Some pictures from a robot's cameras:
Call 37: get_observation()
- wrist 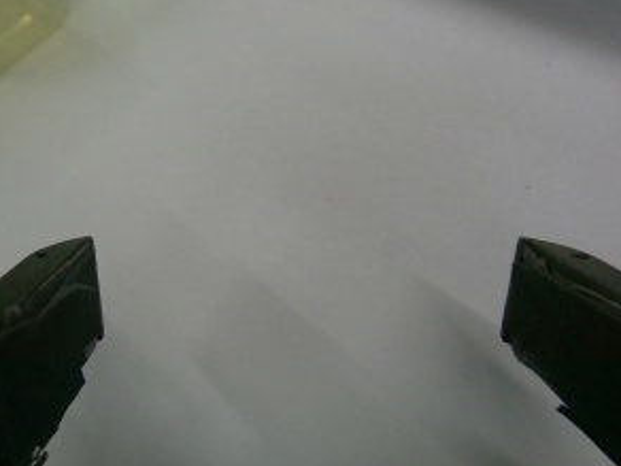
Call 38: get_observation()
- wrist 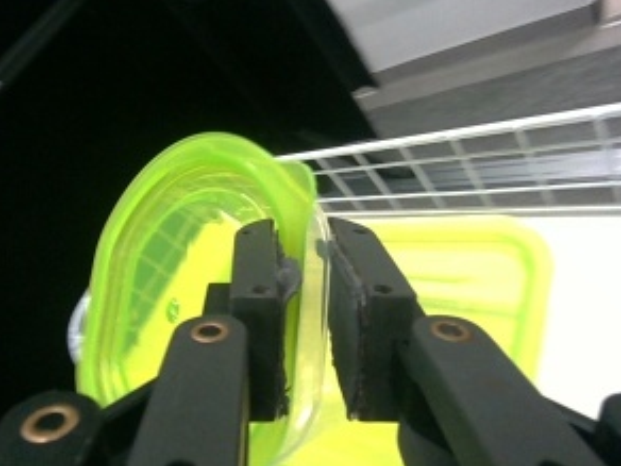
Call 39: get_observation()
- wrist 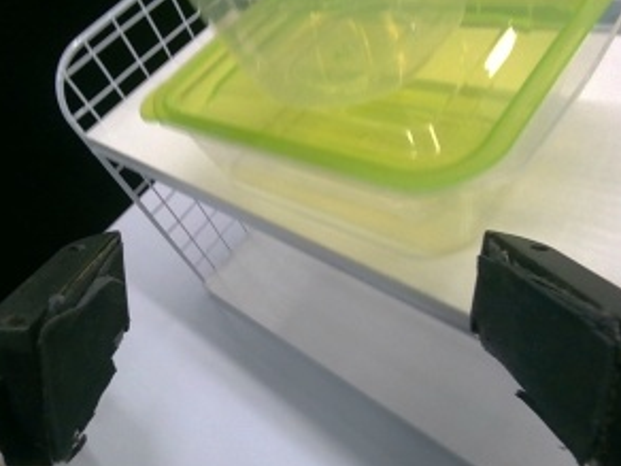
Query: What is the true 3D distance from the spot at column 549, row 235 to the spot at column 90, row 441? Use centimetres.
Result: 40.0 centimetres
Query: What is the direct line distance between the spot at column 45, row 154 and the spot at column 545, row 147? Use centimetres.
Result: 58.7 centimetres
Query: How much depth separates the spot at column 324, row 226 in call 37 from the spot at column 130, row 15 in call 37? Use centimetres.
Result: 4.7 centimetres
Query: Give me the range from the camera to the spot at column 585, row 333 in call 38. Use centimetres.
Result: 17.8 centimetres
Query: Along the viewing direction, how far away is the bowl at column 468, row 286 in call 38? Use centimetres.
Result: 16.4 centimetres
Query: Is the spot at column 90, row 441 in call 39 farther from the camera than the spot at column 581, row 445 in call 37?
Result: Yep
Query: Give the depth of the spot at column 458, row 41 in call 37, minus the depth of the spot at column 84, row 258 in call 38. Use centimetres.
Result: -94.5 centimetres
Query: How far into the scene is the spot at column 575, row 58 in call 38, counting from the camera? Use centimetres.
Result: 143.7 centimetres
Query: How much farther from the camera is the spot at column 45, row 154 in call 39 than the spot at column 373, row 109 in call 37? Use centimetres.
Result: 41.5 centimetres
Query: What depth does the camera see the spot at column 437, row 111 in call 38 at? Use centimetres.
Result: 163.7 centimetres
